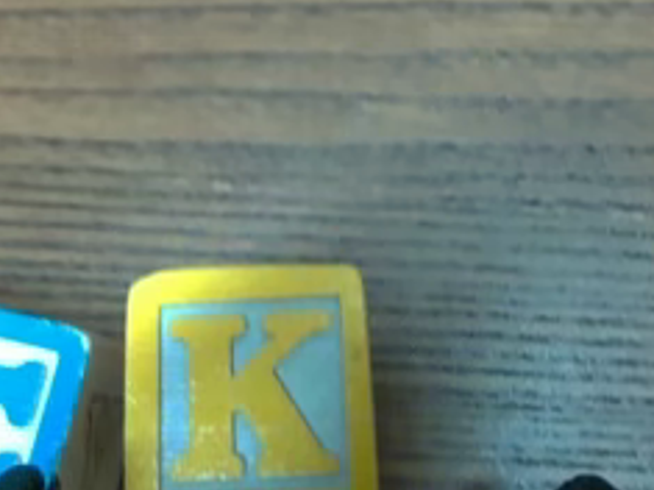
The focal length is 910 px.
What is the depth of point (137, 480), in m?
0.108
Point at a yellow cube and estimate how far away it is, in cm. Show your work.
Pixel: (249, 427)
Endpoints: (127, 402), (372, 392)
Apparent size = √((372 - 127)² + (402 - 392)²) = 245 px
Actual size ≈ 3.0 cm
Distance from the camera = focal length · actual size / apparent size = 910 · 3.0 / 245 = 11.1 cm
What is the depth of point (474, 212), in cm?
14.5
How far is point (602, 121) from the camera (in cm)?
14.8
